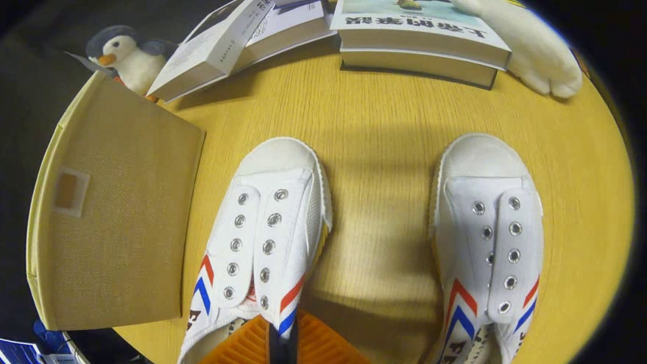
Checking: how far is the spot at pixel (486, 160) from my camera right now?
roughly 0.133 m
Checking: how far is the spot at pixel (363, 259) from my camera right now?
roughly 0.182 m
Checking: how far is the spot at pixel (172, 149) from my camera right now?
roughly 0.231 m
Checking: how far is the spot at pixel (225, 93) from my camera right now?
roughly 0.302 m
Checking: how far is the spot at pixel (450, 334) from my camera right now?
roughly 0.104 m
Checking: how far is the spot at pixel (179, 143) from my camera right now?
roughly 0.242 m
